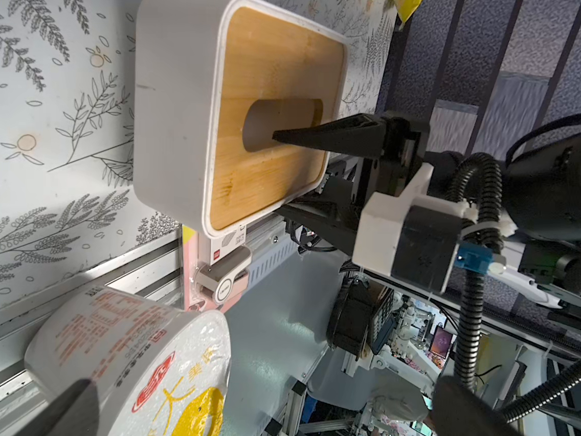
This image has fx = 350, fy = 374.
Looking at the white tissue box at column 173, row 104 and the slotted light-wood lid at column 275, row 51, the one closer to the robot's fingers is the white tissue box.
